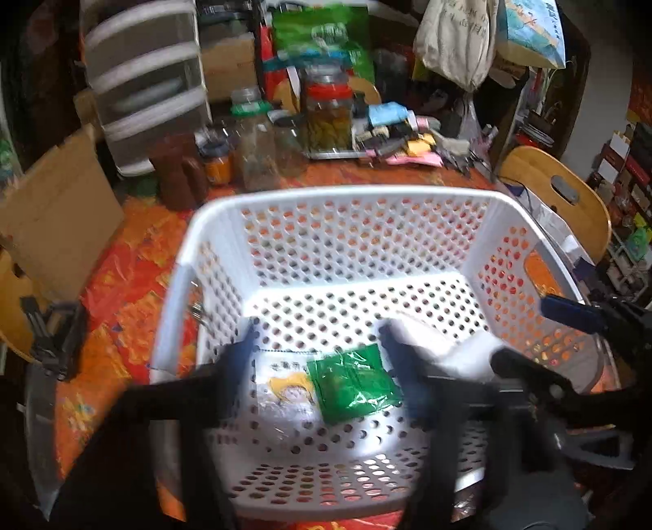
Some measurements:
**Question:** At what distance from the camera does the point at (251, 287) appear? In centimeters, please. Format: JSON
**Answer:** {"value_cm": 25.3}

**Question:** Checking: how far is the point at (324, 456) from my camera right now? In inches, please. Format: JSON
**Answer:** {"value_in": 6.3}

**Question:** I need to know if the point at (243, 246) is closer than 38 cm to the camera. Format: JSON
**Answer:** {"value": true}

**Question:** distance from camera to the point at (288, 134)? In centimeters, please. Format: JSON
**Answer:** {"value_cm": 37.6}

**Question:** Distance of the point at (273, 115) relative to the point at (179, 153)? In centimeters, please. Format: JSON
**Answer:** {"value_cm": 17.8}

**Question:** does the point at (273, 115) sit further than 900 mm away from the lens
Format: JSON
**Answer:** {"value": false}

